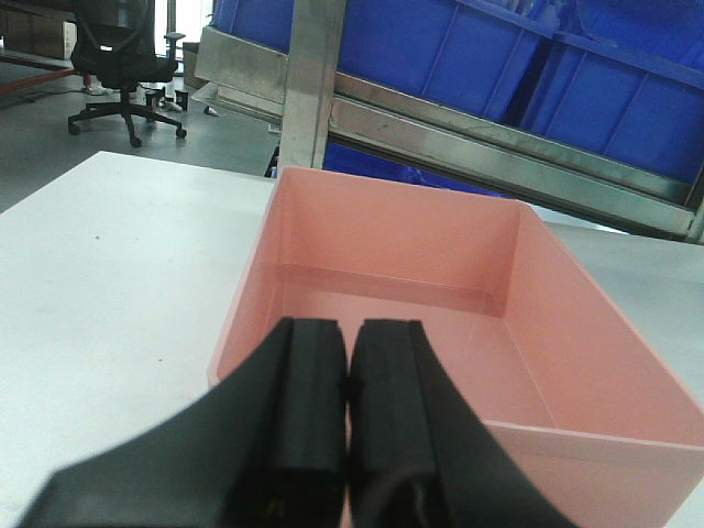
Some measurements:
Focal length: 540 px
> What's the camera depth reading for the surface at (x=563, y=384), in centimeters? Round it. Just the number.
39
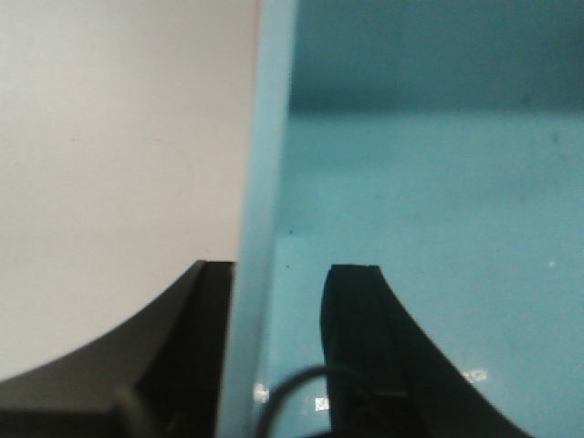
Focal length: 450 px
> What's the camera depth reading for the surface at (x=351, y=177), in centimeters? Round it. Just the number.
21
